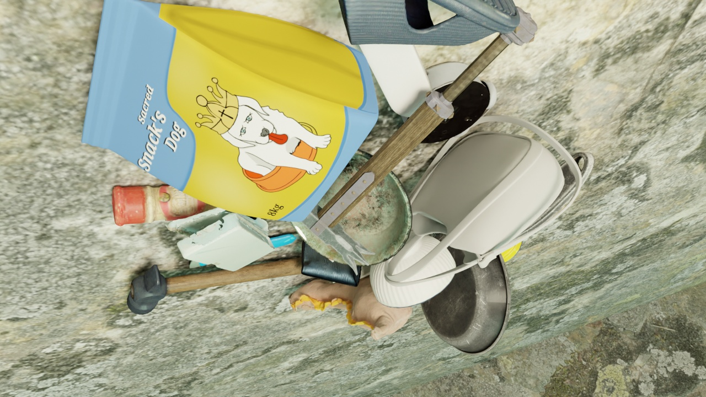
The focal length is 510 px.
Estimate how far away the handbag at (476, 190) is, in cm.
57.5
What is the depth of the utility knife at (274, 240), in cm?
71.1
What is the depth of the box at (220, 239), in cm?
58.9
